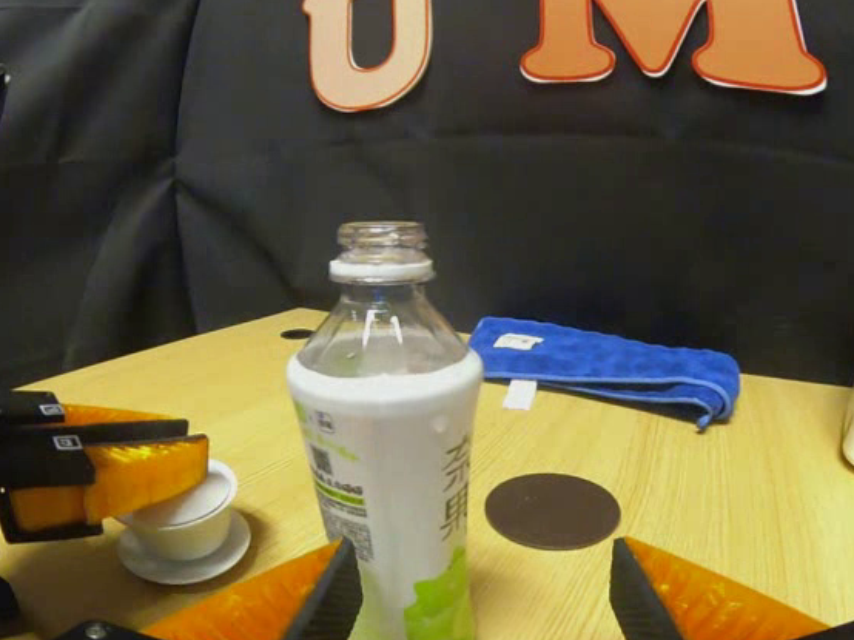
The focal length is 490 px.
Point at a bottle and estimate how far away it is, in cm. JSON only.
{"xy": [386, 372], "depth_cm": 12.6}
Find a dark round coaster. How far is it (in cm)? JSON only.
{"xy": [549, 511], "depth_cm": 31.0}
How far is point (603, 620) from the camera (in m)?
0.212
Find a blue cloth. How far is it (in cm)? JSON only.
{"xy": [591, 364], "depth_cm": 50.7}
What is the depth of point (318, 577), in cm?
11.8
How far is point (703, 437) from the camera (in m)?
0.400
